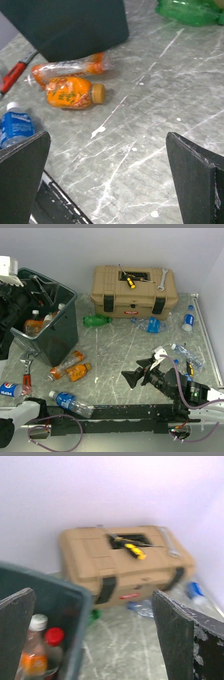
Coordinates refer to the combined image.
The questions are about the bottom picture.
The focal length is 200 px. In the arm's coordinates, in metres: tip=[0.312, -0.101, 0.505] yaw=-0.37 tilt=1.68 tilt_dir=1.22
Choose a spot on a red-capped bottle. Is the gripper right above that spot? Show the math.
Red-capped bottle: pixel (53, 637)
Where the gripper would land: (67, 667)
Offset right in the image ≈ -0.026 m
Offset up in the image ≈ 0.087 m
Image right, in the arm's axes = (cos(yaw), sin(yaw)) = (cos(-0.37), sin(-0.37)) = (0.932, -0.362)
Image up, in the arm's axes = (-sin(yaw), cos(yaw)) = (0.362, 0.932)
Move = offset right * image right + offset up * image up = -0.026 * (0.932, -0.362) + 0.087 * (0.362, 0.932) = (0.007, 0.090) m
Goal = tip + move = (0.312, -0.101) + (0.007, 0.090) = (0.319, -0.011) m
Length of the move = sqrt(0.007^2 + 0.090^2) = 0.090 m
Lined up (within 0.02 m)? 0.090 >= 0.02, so no
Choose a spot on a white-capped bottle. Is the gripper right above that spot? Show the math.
White-capped bottle: pixel (35, 645)
Where the gripper would land: (67, 667)
Offset right in the image ≈ -0.057 m
Offset up in the image ≈ 0.075 m
Image right, in the arm's axes = (cos(yaw), sin(yaw)) = (cos(-0.37), sin(-0.37)) = (0.932, -0.362)
Image up, in the arm's axes = (-sin(yaw), cos(yaw)) = (0.362, 0.932)
Move = offset right * image right + offset up * image up = -0.057 * (0.932, -0.362) + 0.075 * (0.362, 0.932) = (-0.026, 0.091) m
Goal = tip + move = (0.312, -0.101) + (-0.026, 0.091) = (0.286, -0.010) m
Length of the move = sqrt((-0.026)^2 + 0.091^2) = 0.095 m
Lined up (within 0.02 m)? 0.095 >= 0.02, so no
